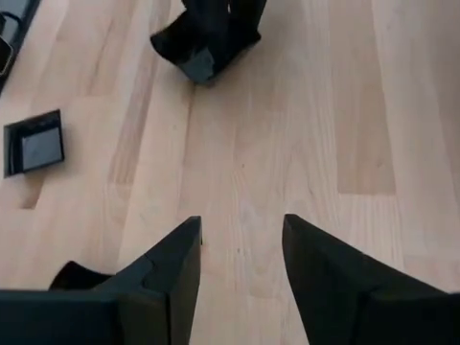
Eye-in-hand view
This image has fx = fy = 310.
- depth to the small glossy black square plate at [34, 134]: 31.9 cm.
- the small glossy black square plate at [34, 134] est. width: 5.9 cm.
